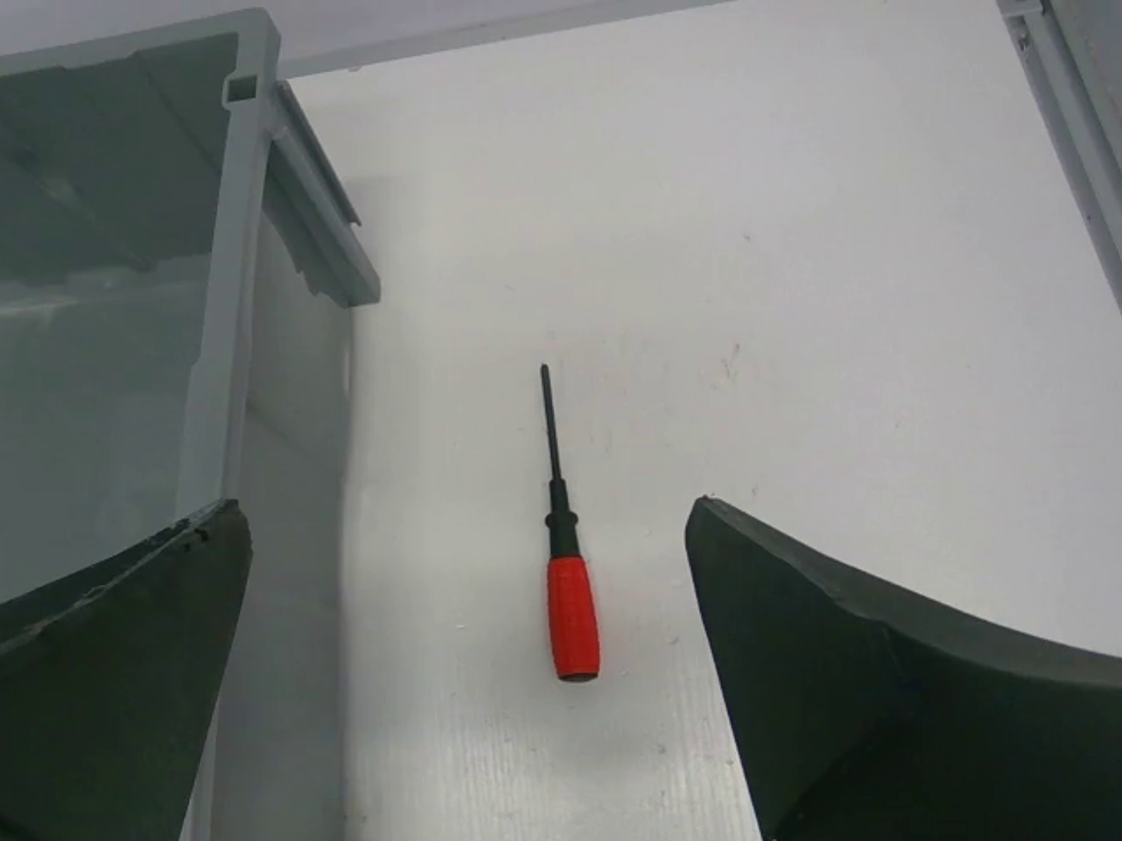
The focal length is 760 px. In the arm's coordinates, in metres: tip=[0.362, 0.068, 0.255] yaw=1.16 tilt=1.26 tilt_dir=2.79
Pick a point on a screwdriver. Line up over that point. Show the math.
Screwdriver: pixel (572, 614)
Spot straight below the gripper: (555, 630)
Offset right in the image ≈ 0.008 m
Offset up in the image ≈ 0.007 m
Image right, in the arm's axes = (cos(yaw), sin(yaw)) = (cos(1.16), sin(1.16)) = (0.399, 0.917)
Image up, in the arm's axes = (-sin(yaw), cos(yaw)) = (-0.917, 0.399)
Move = offset right · image right + offset up · image up = 0.008 · (0.399, 0.917) + 0.007 · (-0.917, 0.399) = (-0.003, 0.010) m
Goal = tip + move = (0.362, 0.068) + (-0.003, 0.010) = (0.359, 0.078) m
Distance to move = √((-0.003)² + 0.010²) = 0.010 m
Lined up to begin with (within 0.02 m)? 0.010 < 0.02, so yes
